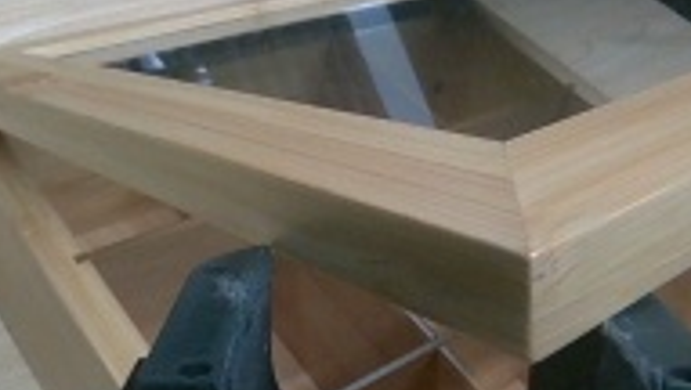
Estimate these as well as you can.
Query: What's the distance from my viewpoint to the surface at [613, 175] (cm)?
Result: 9
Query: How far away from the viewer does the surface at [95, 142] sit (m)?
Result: 0.16
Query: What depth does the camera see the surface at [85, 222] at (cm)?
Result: 22
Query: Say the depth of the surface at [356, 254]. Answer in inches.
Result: 4
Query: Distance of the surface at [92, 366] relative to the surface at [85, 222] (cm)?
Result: 4
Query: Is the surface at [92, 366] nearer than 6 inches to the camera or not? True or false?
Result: False.
